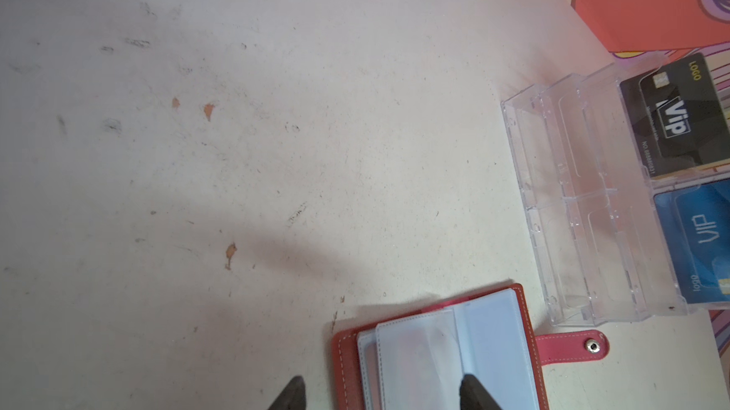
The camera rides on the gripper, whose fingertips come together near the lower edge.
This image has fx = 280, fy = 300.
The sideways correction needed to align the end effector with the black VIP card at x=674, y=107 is 24 cm to the right.
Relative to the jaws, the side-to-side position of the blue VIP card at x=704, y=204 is 25 cm to the right.
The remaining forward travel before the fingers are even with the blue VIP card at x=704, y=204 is 14 cm.
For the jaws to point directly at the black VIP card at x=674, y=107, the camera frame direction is up.
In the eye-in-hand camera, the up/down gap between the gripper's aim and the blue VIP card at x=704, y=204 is 1 cm up.
